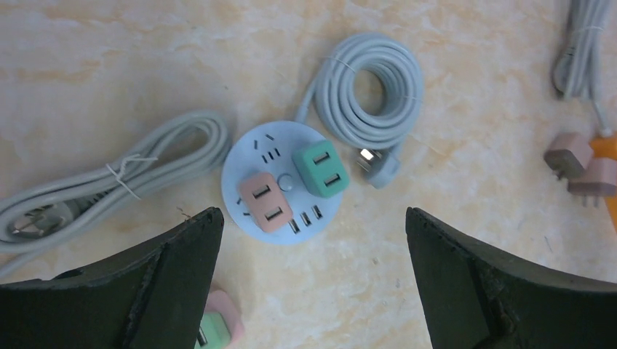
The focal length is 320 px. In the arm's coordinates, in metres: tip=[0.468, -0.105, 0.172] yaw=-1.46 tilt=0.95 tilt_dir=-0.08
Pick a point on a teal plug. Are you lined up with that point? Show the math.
Teal plug: at (318, 163)
Where the gripper would land if lowered straight down: (284, 207)
Gap right in the image ~ 0.024 m
Gap up in the image ~ 0.033 m
Image right, in the arm's axes = (cos(yaw), sin(yaw)) = (cos(-1.46), sin(-1.46)) = (0.111, -0.994)
Image up, in the arm's axes = (-sin(yaw), cos(yaw)) = (0.994, 0.111)
Move = gap right * image right + gap up * image up = 0.024 * (0.111, -0.994) + 0.033 * (0.994, 0.111) = (0.035, -0.020) m
Goal = tip + move = (0.468, -0.105) + (0.035, -0.020) = (0.503, -0.125) m
Distance to move = sqrt(0.035**2 + (-0.020)**2) = 0.040 m
Lined up (within 0.02 m)? 0.040 >= 0.02, so no
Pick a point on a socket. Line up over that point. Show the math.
Socket: at (262, 152)
Where the gripper would land if lowered straight down: (284, 207)
Gap right in the image ~ -0.012 m
Gap up in the image ~ 0.045 m
Image right, in the arm's axes = (cos(yaw), sin(yaw)) = (cos(-1.46), sin(-1.46)) = (0.111, -0.994)
Image up, in the arm's axes = (-sin(yaw), cos(yaw)) = (0.994, 0.111)
Move = gap right * image right + gap up * image up = -0.012 * (0.111, -0.994) + 0.045 * (0.994, 0.111) = (0.043, 0.017) m
Goal = tip + move = (0.468, -0.105) + (0.043, 0.017) = (0.511, -0.088) m
Distance to move = sqrt(0.043**2 + 0.017**2) = 0.046 m
Lined up already (within 0.02 m)? 0.046 >= 0.02, so no
